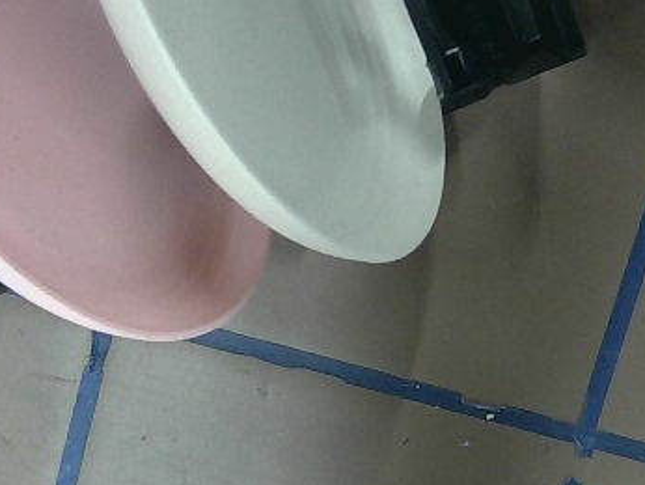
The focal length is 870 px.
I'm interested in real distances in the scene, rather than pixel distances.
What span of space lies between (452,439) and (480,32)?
0.623 ft

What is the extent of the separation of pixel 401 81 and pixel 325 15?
0.144ft

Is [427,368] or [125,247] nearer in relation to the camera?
[125,247]

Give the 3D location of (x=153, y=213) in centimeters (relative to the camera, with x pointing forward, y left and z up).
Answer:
(33.3, 6.4, 1.1)

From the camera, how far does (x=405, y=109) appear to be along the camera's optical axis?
0.37 metres

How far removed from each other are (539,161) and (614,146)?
34mm

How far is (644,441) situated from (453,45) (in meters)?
0.21

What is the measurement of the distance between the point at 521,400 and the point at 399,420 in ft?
0.20

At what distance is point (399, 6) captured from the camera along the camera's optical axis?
0.37m

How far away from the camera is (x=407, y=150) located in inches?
14.27

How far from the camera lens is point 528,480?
42.2 cm

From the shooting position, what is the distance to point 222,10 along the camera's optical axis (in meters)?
0.29

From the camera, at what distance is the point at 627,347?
41.6 centimetres

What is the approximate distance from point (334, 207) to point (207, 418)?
16.6cm

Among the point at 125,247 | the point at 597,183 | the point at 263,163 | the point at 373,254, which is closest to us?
the point at 263,163

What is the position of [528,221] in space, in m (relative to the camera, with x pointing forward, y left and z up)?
(0.407, -0.096, 0.010)

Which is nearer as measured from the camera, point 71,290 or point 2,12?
point 71,290

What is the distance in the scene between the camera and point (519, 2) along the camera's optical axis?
1.160 ft

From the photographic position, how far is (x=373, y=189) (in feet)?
1.11

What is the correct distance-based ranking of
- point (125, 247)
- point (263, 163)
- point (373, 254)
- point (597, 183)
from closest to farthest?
point (263, 163)
point (373, 254)
point (125, 247)
point (597, 183)

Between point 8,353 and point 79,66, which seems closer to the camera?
point 79,66

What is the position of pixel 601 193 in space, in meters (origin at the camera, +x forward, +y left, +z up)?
(0.405, -0.129, 0.023)

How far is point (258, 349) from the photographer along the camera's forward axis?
41.5 cm
